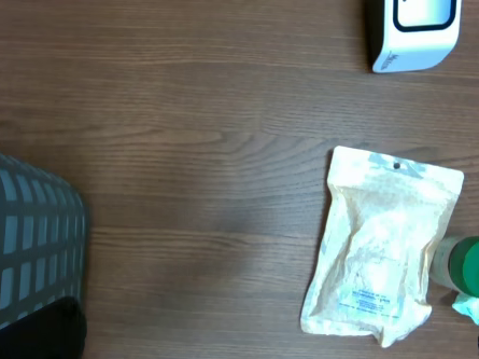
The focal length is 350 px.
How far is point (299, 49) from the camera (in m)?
0.44
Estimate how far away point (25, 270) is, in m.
0.25
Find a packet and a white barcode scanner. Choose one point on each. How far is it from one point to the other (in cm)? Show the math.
Packet: at (394, 193), depth ≈ 42.0 cm
White barcode scanner: at (413, 26), depth ≈ 38.5 cm
Difference in the image plane ≈ 18.5 cm
Depth difference = 42.0 − 38.5 = 3.5 cm
Total distance = √(difference in the image plane² + depth difference²) = √(18.5² + 3.5²) = 18.8 cm
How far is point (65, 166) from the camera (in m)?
0.42
